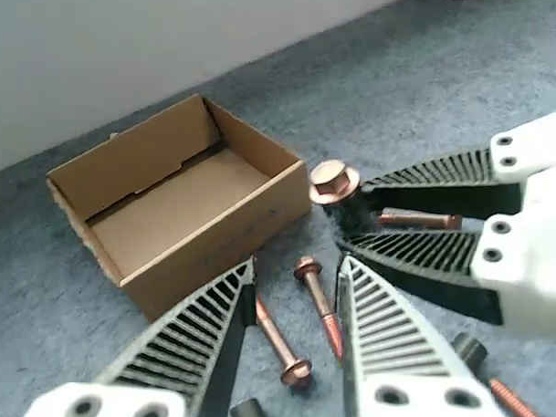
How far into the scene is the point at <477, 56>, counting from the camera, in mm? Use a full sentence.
The range from the camera to the point at <477, 56> is 458 millimetres.
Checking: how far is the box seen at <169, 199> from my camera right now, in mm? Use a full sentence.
In camera coordinates, the box seen at <169, 199> has a depth of 368 millimetres.
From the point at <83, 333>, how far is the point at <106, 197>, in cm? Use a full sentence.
Measured point to point, the point at <83, 333> and the point at <106, 197> are 12.0 centimetres apart.
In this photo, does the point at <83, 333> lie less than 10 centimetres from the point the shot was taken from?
No
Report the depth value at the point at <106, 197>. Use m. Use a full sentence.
The distance between the lens and the point at <106, 197> is 0.361 metres.
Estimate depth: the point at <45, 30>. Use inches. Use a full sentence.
From the viewpoint of this photo, the point at <45, 30> is 15.7 inches away.
